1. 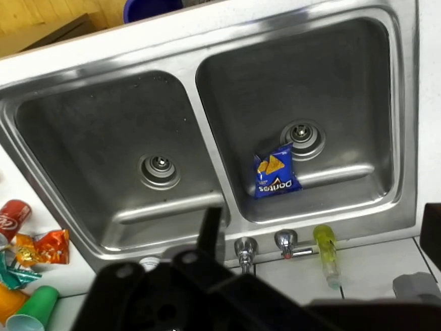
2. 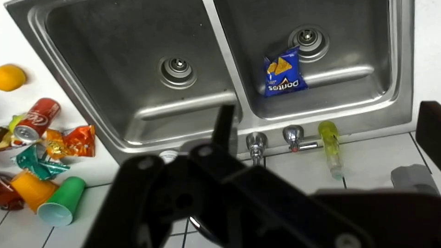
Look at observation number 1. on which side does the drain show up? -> Right.
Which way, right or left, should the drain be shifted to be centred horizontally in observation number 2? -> Left.
